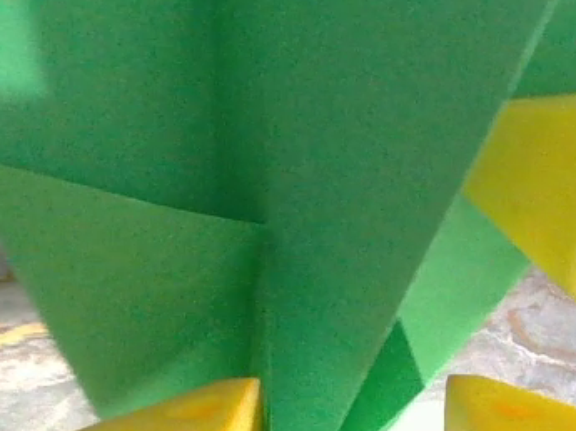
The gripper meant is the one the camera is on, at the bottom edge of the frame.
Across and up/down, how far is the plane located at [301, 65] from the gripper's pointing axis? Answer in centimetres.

0.7 left, 4.6 up

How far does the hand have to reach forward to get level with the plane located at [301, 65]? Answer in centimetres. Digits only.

1.6

